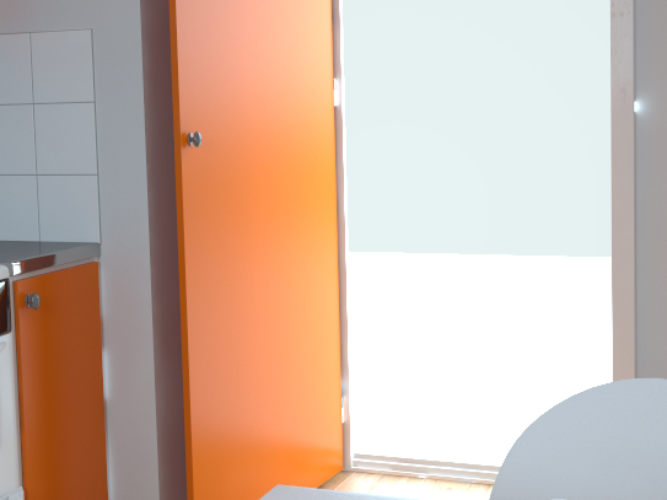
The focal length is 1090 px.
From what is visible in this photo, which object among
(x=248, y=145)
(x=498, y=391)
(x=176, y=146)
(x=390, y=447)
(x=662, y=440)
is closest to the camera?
(x=662, y=440)

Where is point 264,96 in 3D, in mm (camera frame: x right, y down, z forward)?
(-195, -435, 3068)

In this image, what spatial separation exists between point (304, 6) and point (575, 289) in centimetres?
1081

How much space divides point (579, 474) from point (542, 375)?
8.15 meters

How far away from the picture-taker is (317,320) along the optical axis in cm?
342

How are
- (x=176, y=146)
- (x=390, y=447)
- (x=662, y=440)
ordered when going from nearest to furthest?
1. (x=662, y=440)
2. (x=176, y=146)
3. (x=390, y=447)

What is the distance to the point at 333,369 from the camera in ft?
11.6

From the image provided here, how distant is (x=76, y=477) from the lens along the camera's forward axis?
9.09 ft

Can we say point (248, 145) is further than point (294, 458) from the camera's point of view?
No

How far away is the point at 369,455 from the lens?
3.63 metres

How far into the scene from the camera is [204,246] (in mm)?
2816

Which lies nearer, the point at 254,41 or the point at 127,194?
the point at 127,194

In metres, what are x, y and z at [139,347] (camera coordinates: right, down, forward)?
(-0.50, 0.25, 2.84)

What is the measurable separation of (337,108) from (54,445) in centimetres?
142

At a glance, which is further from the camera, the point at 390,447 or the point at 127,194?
the point at 390,447

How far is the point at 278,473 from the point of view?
322 cm

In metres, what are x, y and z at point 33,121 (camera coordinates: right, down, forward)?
(-0.79, -0.34, 2.86)

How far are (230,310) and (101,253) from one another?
374 mm

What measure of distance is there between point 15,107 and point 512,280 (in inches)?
470

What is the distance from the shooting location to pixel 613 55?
317 cm

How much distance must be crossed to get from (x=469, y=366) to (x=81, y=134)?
723cm

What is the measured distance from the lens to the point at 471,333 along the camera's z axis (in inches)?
436

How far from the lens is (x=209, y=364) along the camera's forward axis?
2.86 m
